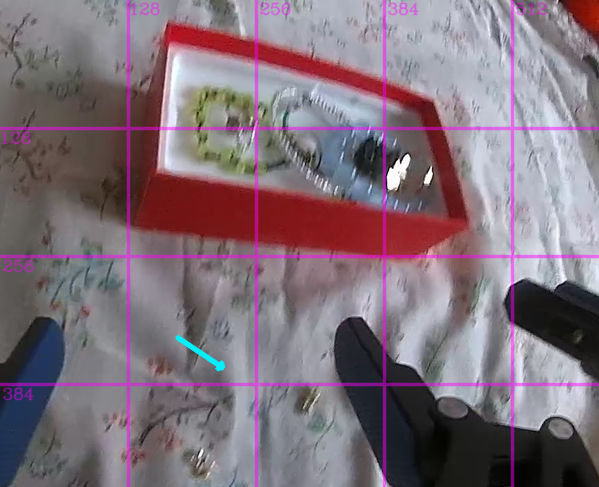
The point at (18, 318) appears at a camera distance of 0.153 m.
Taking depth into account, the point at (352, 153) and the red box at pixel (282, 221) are 0.059 m apart.
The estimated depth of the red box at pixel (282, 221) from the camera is 0.202 m.
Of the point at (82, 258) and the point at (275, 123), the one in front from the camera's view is the point at (82, 258).
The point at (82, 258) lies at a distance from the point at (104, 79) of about 0.112 m.
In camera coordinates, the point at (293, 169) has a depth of 0.207 m.
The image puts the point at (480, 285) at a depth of 0.283 m.
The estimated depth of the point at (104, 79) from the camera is 0.213 m.
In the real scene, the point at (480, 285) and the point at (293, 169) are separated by 0.168 m, point to point.
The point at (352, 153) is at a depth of 0.225 m.
